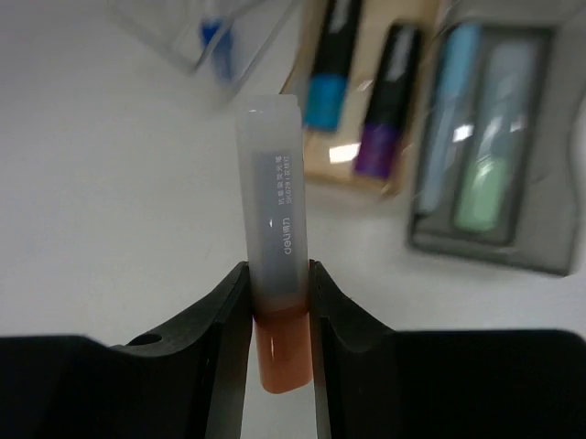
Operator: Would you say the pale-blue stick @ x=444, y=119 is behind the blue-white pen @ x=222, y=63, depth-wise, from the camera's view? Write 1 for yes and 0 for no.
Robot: 0
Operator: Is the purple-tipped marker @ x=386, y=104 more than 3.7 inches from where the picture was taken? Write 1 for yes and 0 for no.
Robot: 1
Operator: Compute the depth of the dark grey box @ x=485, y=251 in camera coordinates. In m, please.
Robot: 0.240 metres
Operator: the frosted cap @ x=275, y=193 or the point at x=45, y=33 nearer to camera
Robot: The frosted cap @ x=275, y=193
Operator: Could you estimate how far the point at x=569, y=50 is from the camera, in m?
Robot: 0.223 metres
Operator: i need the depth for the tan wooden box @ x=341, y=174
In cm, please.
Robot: 25.9 centimetres
